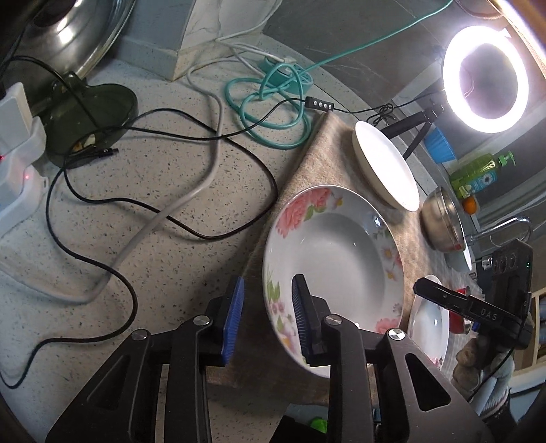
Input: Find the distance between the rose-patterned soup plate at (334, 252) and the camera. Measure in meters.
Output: 0.209 m.
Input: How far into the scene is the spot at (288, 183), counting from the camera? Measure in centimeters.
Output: Close to 21.4 cm.
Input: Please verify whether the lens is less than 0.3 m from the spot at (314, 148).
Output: yes
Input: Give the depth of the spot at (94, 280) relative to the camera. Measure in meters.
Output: 0.122 m from the camera.
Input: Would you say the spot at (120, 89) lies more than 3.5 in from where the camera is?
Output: yes
